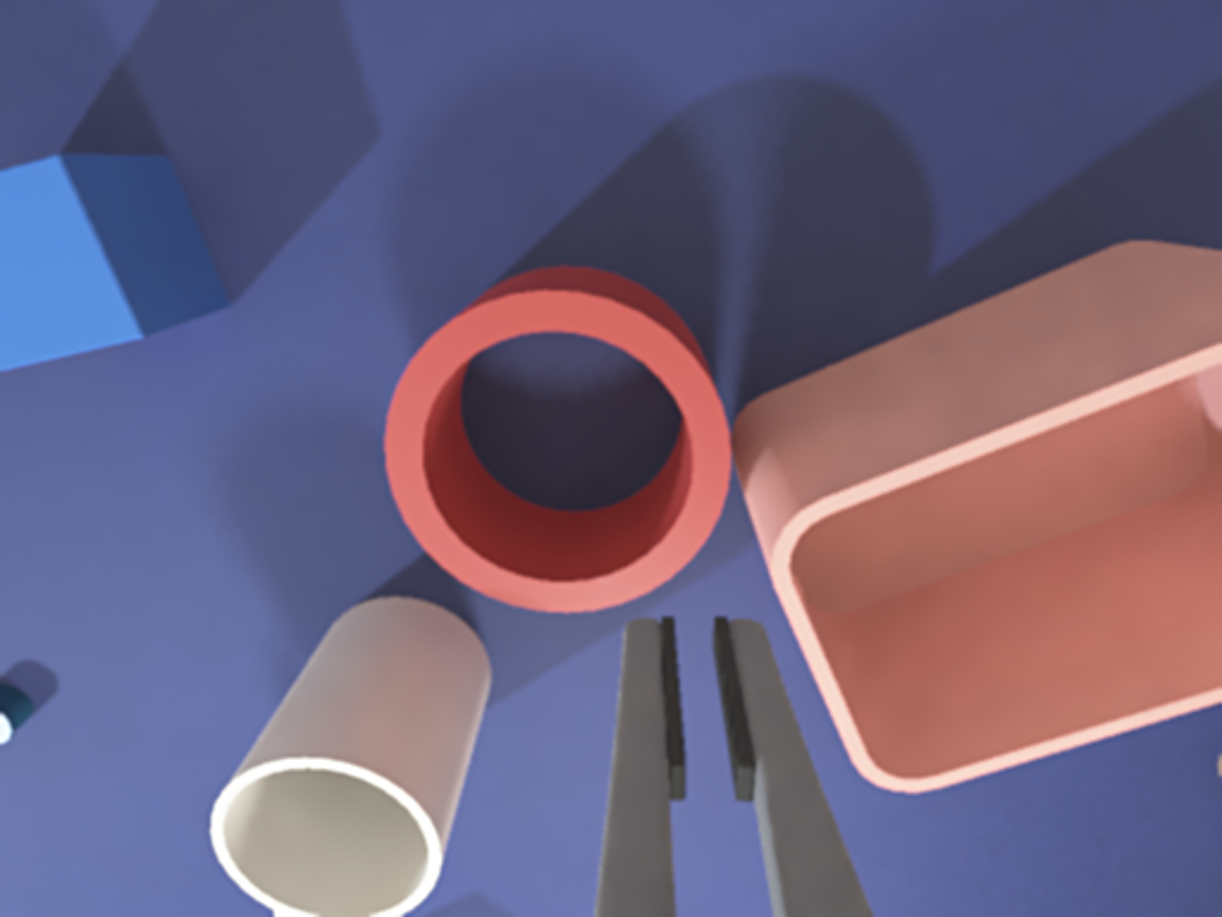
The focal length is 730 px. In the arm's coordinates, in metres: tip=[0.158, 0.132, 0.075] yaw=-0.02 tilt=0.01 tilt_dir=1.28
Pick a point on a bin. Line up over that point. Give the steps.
Bin: at (1015, 540)
Where the gripper would land: (665, 412)
Offset right in the picture: about 0.125 m
Offset up in the picture: about -0.048 m
Picture right, in the arm's axes = (cos(yaw), sin(yaw)) = (cos(-0.02), sin(-0.02)) = (1.000, -0.020)
Picture up, in the arm's axes = (-sin(yaw), cos(yaw)) = (0.020, 1.000)
Move = offset right * picture right + offset up * picture up = 0.125 * (1.000, -0.020) + (-0.048) * (0.020, 1.000) = (0.124, -0.051) m
New position = tip + move = (0.158, 0.132) + (0.124, -0.051) = (0.282, 0.081) m
Length of the move = sqrt(0.124^2 + (-0.051)^2) = 0.134 m
Lined up to begin with (within 0.02 m)? 0.134 >= 0.02, so no
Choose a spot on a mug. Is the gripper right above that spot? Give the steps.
Mug: at (378, 727)
Where the gripper would land: (665, 412)
Offset right in the picture: about -0.087 m
Offset up in the picture: about -0.077 m
Picture right, in the arm's axes = (cos(yaw), sin(yaw)) = (cos(-0.02), sin(-0.02)) = (1.000, -0.020)
Picture up, in the arm's axes = (-sin(yaw), cos(yaw)) = (0.020, 1.000)
Move = offset right * picture right + offset up * picture up = -0.087 * (1.000, -0.020) + (-0.077) * (0.020, 1.000) = (-0.089, -0.075) m
New position = tip + move = (0.158, 0.132) + (-0.089, -0.075) = (0.069, 0.057) m
Length of the move = sqrt((-0.089)^2 + (-0.075)^2) = 0.116 m
Lined up (within 0.02 m)? 0.116 >= 0.02, so no
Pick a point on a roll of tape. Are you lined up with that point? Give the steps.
Roll of tape: at (521, 531)
Where the gripper would land: (665, 412)
Offset right in the picture: about -0.047 m
Offset up in the picture: about -0.034 m
Picture right, in the arm's axes = (cos(yaw), sin(yaw)) = (cos(-0.02), sin(-0.02)) = (1.000, -0.020)
Picture up, in the arm's axes = (-sin(yaw), cos(yaw)) = (0.020, 1.000)
Move = offset right * picture right + offset up * picture up = -0.047 * (1.000, -0.020) + (-0.034) * (0.020, 1.000) = (-0.048, -0.033) m
New position = tip + move = (0.158, 0.132) + (-0.048, -0.033) = (0.110, 0.099) m
Length of the move = sqrt((-0.048)^2 + (-0.033)^2) = 0.058 m
Lined up (within 0.02 m)? 0.058 >= 0.02, so no
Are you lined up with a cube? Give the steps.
Cube: at (96, 256)
Where the gripper would land: (665, 412)
Offset right in the picture: about -0.148 m
Offset up in the picture: about 0.059 m
Picture right, in the arm's axes = (cos(yaw), sin(yaw)) = (cos(-0.02), sin(-0.02)) = (1.000, -0.020)
Picture up, in the arm's axes = (-sin(yaw), cos(yaw)) = (0.020, 1.000)
Move = offset right * picture right + offset up * picture up = -0.148 * (1.000, -0.020) + 0.059 * (0.020, 1.000) = (-0.147, 0.062) m
New position = tip + move = (0.158, 0.132) + (-0.147, 0.062) = (0.011, 0.194) m
Length of the move = sqrt((-0.147)^2 + 0.062^2) = 0.160 m
Lined up (within 0.02 m)? 0.160 >= 0.02, so no
